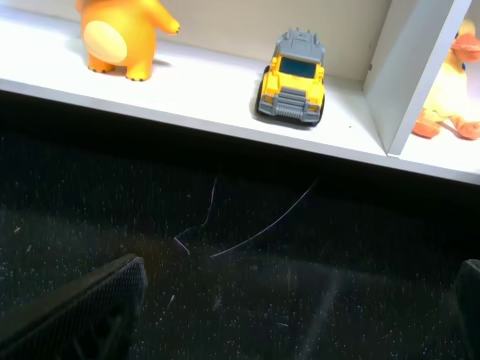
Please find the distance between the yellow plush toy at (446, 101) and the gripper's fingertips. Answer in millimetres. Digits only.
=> 327
